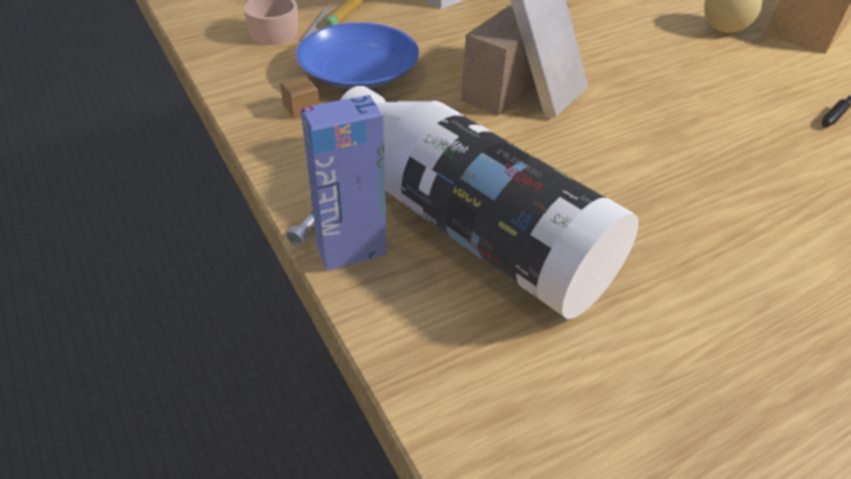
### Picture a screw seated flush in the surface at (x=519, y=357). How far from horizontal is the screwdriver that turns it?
Approx. 90°.

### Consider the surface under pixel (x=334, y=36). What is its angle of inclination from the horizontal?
Approx. 45°.

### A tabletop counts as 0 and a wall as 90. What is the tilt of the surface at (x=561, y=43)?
Approx. 63°.

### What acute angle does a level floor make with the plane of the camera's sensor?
Approx. 46°.

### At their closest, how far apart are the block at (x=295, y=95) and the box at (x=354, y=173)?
Approx. 12 cm.

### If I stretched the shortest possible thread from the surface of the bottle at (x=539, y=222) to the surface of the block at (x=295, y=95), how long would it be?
Approx. 5 cm.

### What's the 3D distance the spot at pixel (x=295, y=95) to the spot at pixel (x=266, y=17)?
Approx. 10 cm.

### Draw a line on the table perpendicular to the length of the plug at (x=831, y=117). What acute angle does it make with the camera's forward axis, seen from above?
Approx. 46°.

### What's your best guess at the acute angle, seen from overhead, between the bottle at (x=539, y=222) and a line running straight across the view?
Approx. 45°.

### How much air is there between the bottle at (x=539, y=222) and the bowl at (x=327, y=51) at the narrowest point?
Approx. 4 cm.

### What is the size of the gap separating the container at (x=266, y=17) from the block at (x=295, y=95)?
Approx. 8 cm.

